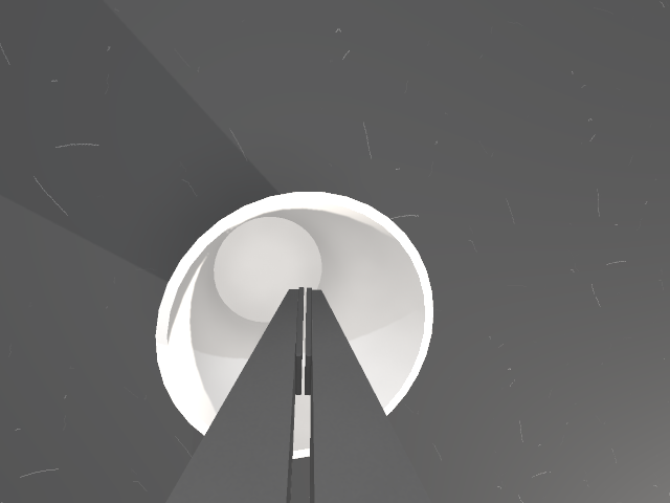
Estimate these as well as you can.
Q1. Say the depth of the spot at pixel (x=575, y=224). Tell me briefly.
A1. Around 0.247 m.

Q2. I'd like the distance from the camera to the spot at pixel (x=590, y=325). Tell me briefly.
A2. Roughly 0.270 m.

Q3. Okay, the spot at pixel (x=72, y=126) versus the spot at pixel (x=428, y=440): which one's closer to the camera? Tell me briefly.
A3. The spot at pixel (x=72, y=126).

